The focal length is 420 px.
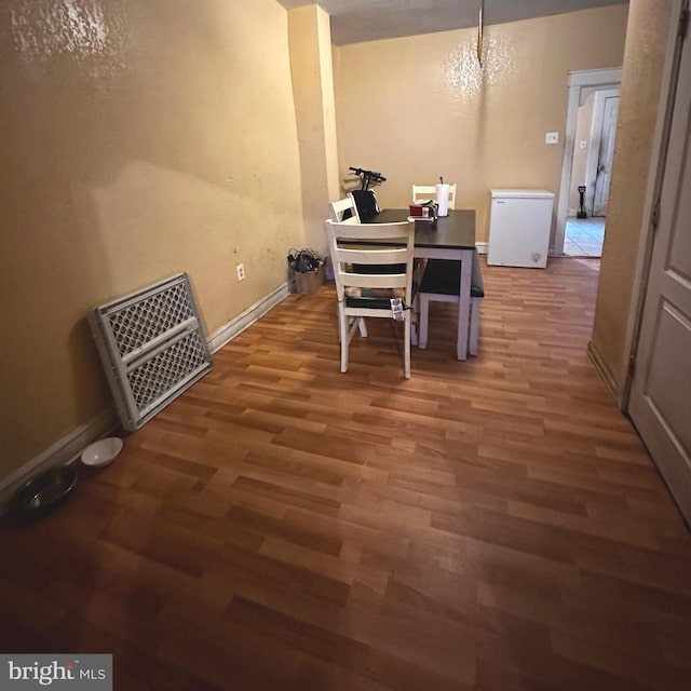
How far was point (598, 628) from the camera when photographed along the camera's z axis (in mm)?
1116

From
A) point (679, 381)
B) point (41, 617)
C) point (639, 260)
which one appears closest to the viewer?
point (41, 617)

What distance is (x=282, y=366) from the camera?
8.50ft

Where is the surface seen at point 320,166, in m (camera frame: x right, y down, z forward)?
(-0.24, -1.68, 3.90)

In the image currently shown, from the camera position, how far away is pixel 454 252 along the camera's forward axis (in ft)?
7.45

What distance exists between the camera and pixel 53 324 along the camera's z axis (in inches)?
69.2

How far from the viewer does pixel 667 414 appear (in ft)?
5.14

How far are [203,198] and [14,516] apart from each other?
1.95m

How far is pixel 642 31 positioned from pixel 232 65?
2.37 m

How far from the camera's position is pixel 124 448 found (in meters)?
1.92

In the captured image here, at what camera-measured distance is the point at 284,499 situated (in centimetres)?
159

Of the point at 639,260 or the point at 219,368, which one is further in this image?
the point at 219,368

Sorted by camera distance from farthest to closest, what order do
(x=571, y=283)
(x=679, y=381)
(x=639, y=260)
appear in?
(x=571, y=283)
(x=639, y=260)
(x=679, y=381)

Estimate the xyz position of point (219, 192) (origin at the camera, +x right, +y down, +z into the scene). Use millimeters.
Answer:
(-850, -1032, 2805)

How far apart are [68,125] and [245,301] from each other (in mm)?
1604

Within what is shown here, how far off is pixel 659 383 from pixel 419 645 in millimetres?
1336

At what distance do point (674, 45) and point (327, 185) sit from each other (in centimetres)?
283

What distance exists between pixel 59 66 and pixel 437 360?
7.55ft

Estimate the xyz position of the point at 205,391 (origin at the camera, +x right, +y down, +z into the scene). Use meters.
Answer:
(-0.79, 0.26, 2.35)

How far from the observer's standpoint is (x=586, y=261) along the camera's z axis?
14.8ft

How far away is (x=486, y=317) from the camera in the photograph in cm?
315

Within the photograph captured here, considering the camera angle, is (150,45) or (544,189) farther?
(544,189)

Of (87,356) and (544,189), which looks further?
(544,189)
